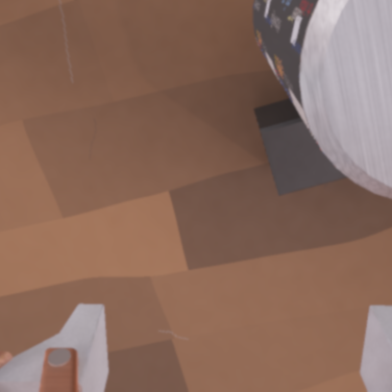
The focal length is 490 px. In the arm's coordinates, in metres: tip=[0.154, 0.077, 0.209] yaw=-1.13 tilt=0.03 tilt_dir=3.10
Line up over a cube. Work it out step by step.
Cube: at (293, 149)
Going straight down, the gripper lands at: (221, 157)
Offset right in the picture ≈ 0.028 m
Offset up in the picture ≈ 0.018 m
Picture right, in the arm's axes = (cos(yaw), sin(yaw)) = (cos(-1.13), sin(-1.13)) = (0.427, -0.904)
Picture up, in the arm's axes = (-sin(yaw), cos(yaw)) = (0.904, 0.427)
Move = offset right × picture right + offset up × picture up = 0.028 × (0.427, -0.904) + 0.018 × (0.904, 0.427) = (0.028, -0.018) m
Target = tip + move = (0.154, 0.077) + (0.028, -0.018) = (0.182, 0.059) m
Distance to move = √(0.028² + (-0.018)²) = 0.033 m
Lined up already (within 0.02 m)? 0.033 ≥ 0.02, so no
